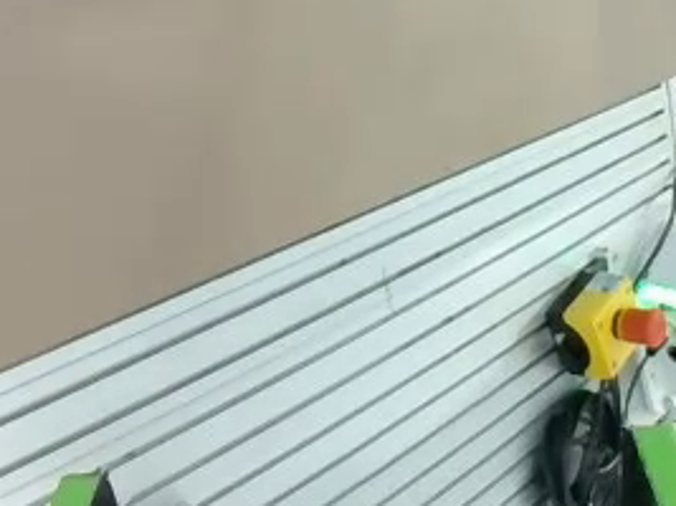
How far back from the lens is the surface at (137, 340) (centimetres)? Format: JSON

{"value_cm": 58.2}

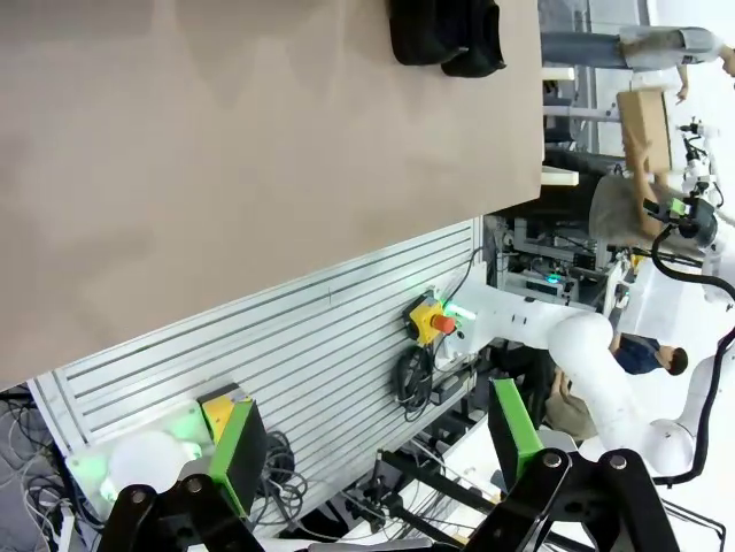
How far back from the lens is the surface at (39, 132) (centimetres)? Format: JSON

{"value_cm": 27.4}

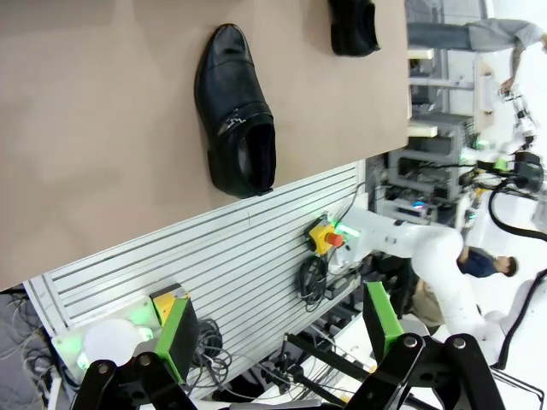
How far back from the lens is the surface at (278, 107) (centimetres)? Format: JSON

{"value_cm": 55.8}

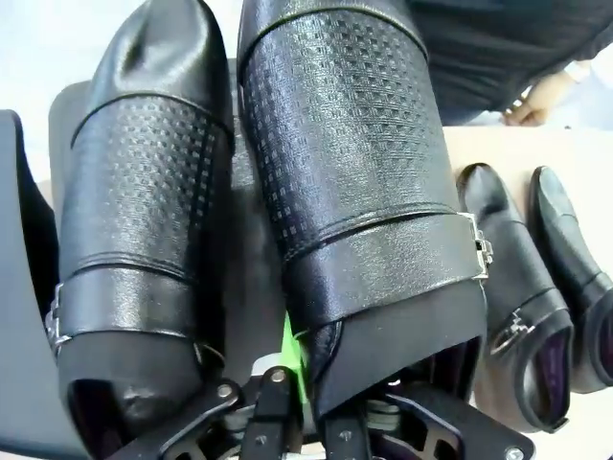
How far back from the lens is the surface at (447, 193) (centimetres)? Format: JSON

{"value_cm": 10.5}

